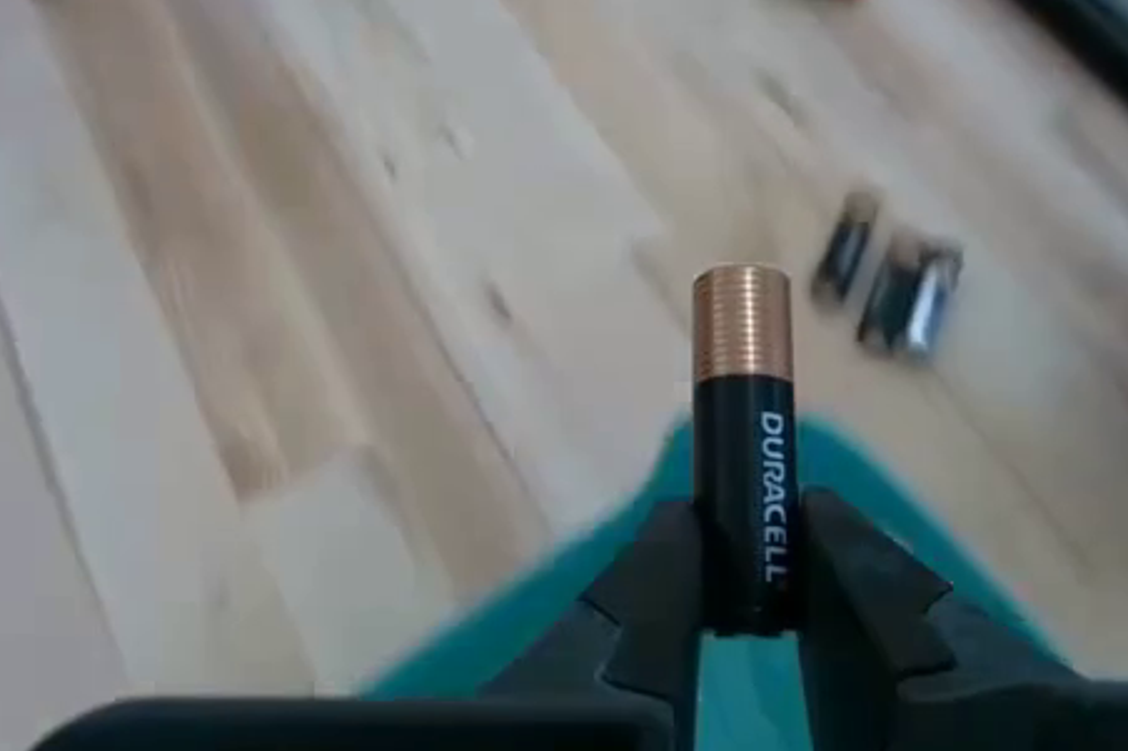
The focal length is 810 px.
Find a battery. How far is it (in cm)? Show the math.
Location: (739, 445)
Opposite edges: (740, 265), (749, 631)
Size in pixels = sqrt((749 - 740)^2 + (631 - 265)^2) = 366 px
Physical size ≈ 4.7 cm
Distance from the camera = focal length * physical size / size in pixels = 810 * 4.7 / 366 = 10.4 cm
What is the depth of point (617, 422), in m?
0.269
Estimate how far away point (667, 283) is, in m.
0.296
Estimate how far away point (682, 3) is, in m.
0.366
